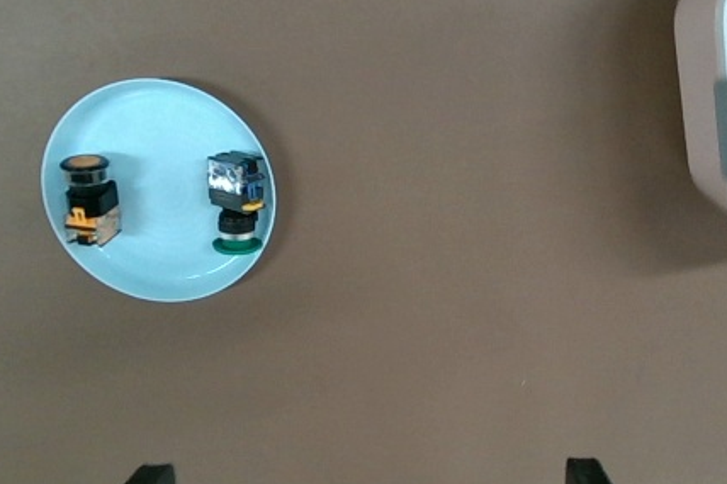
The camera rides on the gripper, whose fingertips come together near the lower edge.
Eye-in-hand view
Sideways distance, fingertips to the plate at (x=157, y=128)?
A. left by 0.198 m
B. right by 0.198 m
A
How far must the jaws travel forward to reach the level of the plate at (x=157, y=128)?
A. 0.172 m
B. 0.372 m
B
